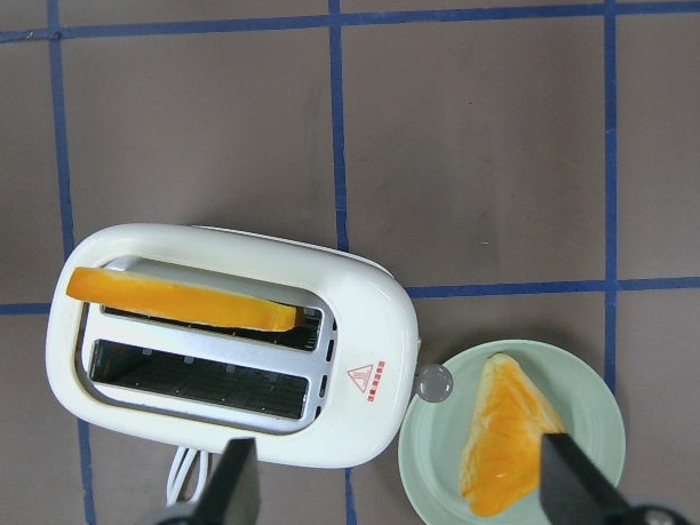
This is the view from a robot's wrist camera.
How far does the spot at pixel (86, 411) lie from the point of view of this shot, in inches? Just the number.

12.5

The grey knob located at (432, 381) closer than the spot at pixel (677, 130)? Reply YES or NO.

YES

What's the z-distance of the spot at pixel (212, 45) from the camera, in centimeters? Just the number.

46.0

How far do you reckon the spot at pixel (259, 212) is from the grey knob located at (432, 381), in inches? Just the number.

8.9

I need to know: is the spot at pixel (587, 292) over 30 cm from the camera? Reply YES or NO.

YES

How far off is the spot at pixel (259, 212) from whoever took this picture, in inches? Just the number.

18.6

